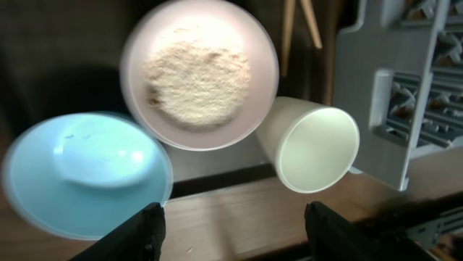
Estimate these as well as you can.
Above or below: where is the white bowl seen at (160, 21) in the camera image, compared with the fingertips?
above
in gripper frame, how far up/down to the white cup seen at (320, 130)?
down by 2.7 centimetres
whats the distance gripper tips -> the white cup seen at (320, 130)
16.0 centimetres
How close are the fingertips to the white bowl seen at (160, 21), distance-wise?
14.2 centimetres
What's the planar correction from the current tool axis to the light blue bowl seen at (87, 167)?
left by 14.4 centimetres, down by 6.3 centimetres
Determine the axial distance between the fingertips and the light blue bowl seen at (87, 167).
12.1 centimetres
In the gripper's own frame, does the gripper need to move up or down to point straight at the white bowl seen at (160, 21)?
up
